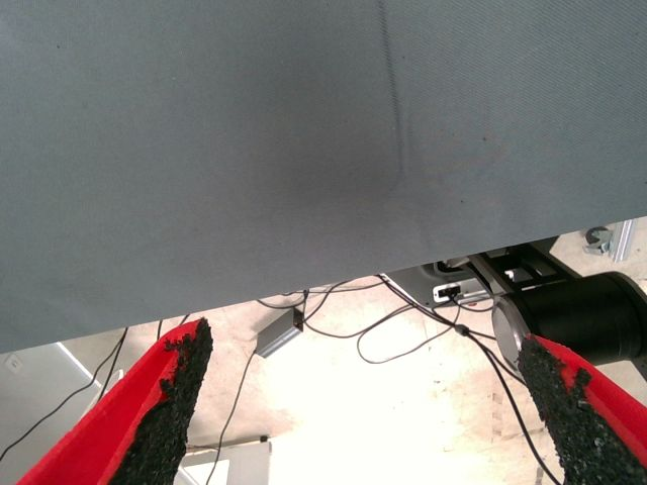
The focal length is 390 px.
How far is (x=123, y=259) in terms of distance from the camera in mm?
238

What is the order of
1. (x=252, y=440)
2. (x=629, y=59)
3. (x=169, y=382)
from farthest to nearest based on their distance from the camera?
1. (x=252, y=440)
2. (x=629, y=59)
3. (x=169, y=382)

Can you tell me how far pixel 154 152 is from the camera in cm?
20.3

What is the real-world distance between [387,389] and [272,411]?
1.807 ft

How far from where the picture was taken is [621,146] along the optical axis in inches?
8.69

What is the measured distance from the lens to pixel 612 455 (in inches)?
2.60

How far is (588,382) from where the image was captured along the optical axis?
3.06 inches

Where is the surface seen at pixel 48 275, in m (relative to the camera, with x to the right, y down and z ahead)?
(-0.175, 0.018, 0.241)

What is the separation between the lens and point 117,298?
256 millimetres

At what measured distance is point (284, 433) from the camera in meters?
1.95

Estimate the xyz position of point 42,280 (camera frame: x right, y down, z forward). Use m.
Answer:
(-0.180, 0.021, 0.243)

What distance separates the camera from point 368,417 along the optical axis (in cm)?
190.4

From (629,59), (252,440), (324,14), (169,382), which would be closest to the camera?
(169,382)

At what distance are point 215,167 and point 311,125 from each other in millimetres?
56

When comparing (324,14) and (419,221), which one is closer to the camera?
(324,14)

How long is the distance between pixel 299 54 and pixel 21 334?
26.6 cm

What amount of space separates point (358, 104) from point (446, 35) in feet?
0.17

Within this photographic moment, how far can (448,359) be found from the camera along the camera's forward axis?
168.9 centimetres

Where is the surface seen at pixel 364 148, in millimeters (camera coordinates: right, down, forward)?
(18, -53, 210)

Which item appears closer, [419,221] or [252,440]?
[419,221]

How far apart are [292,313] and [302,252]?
49.24 inches

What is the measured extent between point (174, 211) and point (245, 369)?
1.56 metres

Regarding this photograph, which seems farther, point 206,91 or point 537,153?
point 537,153
